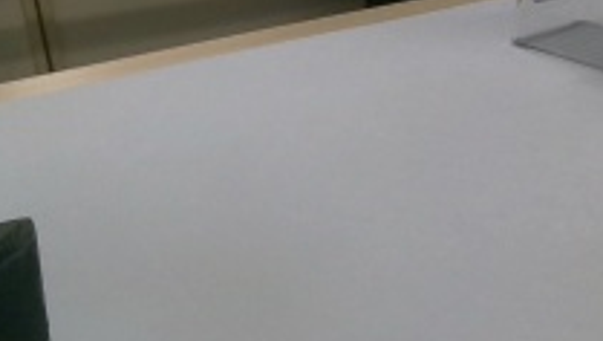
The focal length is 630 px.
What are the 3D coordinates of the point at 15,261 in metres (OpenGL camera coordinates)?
(-0.038, -0.012, -0.081)

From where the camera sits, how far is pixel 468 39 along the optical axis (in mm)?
500

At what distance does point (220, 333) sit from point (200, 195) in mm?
94

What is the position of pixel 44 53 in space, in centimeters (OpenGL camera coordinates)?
(-60.1, 27.2, -145.2)

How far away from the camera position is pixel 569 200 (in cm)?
29.3

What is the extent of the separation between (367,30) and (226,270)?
1.068 feet

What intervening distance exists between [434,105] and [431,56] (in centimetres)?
8.9

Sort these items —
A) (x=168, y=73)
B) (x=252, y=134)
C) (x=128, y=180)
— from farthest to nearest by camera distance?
(x=168, y=73) → (x=252, y=134) → (x=128, y=180)

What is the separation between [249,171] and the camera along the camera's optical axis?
31.6 cm

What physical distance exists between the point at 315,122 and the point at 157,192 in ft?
0.36

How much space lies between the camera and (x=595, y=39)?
0.43 m

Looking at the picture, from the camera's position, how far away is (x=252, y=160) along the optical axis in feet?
1.07

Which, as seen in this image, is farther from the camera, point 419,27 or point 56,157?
point 419,27

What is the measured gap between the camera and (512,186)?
30.3 cm

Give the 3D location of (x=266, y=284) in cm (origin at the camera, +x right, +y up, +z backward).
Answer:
(-1.4, -4.4, -23.8)

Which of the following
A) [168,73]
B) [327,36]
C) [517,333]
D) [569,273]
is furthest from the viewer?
[327,36]

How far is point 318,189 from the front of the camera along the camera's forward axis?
30.1cm

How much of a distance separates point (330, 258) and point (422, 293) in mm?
40

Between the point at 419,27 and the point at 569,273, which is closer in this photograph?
the point at 569,273

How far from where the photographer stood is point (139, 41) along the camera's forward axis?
5.247 feet

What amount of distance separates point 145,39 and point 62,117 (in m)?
1.29

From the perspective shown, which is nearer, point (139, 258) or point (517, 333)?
point (517, 333)

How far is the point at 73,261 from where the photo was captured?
250 mm
